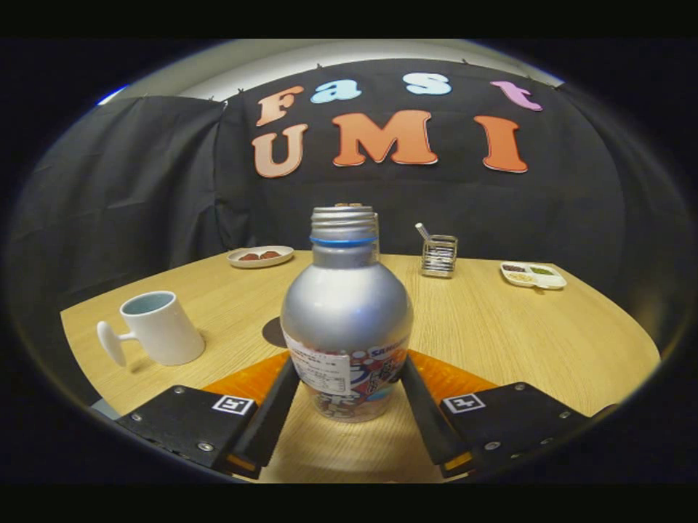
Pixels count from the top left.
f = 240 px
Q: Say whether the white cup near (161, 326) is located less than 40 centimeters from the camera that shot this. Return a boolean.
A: True
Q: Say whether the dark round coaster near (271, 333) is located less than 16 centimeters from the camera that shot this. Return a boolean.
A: False
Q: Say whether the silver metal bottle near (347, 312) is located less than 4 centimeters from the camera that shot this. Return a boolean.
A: False
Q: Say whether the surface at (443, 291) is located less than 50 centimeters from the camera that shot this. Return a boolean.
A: True
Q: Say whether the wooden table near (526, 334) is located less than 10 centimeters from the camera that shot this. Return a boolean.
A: False
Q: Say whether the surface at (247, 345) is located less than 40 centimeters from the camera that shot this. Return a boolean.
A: True
